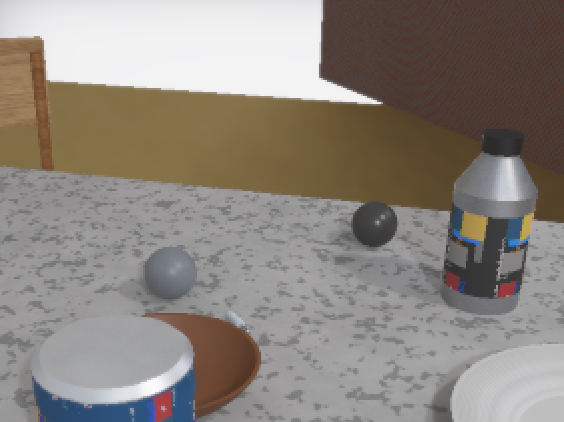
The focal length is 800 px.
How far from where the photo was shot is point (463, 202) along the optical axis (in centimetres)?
61.6

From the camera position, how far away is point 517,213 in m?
0.604

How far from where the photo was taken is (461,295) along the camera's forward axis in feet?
2.084

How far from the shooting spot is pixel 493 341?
594mm

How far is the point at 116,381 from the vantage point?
13.08 inches

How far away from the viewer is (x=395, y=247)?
2.470 ft

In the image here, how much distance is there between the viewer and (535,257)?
2.427ft
